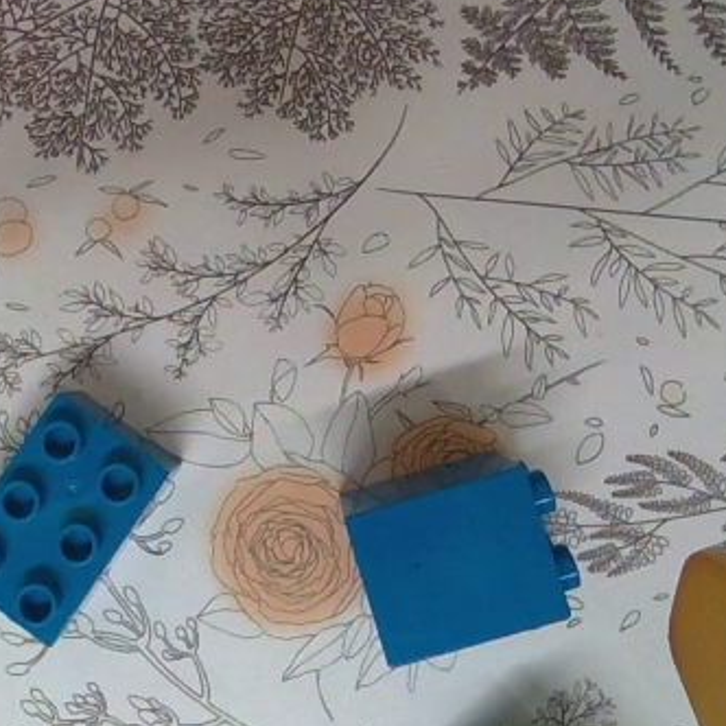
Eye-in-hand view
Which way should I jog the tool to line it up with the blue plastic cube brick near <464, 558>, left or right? I'd say right.
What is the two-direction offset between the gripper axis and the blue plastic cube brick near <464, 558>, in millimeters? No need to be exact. You'd move 45 millimeters right and 52 millimeters down.
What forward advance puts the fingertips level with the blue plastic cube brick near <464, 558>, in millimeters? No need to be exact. Looks like 62 millimeters.
